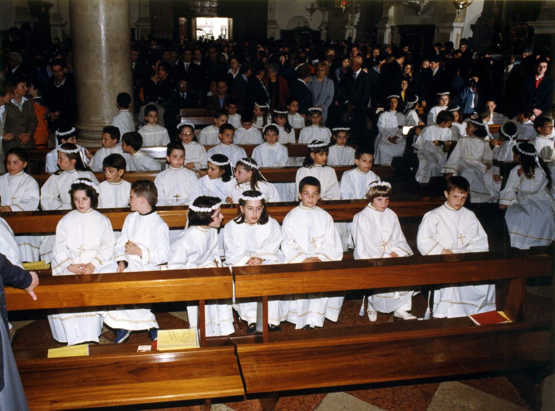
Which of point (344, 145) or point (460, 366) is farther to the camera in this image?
point (344, 145)

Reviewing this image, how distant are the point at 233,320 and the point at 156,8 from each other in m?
20.9

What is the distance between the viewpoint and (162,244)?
13.1 feet

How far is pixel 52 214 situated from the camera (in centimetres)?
423

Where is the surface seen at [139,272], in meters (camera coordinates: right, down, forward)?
(-0.88, 0.43, 3.07)

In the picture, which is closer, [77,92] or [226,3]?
[77,92]

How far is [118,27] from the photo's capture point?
6.88 metres

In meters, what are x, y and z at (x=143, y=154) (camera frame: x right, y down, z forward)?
(-1.71, -0.65, 6.19)

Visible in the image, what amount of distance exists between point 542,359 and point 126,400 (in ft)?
8.46

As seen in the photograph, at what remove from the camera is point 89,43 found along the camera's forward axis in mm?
6812

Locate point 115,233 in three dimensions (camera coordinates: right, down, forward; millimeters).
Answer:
(-1712, 302, 5125)

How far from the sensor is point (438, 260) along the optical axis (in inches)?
134

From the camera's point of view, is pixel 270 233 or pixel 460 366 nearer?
pixel 460 366

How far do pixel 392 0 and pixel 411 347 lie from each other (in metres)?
19.6

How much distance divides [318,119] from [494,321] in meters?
5.15

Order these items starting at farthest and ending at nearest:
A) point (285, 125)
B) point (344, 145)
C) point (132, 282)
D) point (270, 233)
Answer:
1. point (285, 125)
2. point (344, 145)
3. point (270, 233)
4. point (132, 282)

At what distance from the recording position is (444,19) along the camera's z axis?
16484mm

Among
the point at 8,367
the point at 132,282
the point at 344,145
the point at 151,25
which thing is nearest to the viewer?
the point at 8,367

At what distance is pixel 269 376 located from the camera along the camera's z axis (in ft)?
9.39

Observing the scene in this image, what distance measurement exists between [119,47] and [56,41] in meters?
10.2

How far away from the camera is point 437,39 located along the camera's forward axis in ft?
54.7

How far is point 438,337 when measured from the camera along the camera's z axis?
3.30 metres

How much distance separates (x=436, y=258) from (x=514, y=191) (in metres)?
2.97
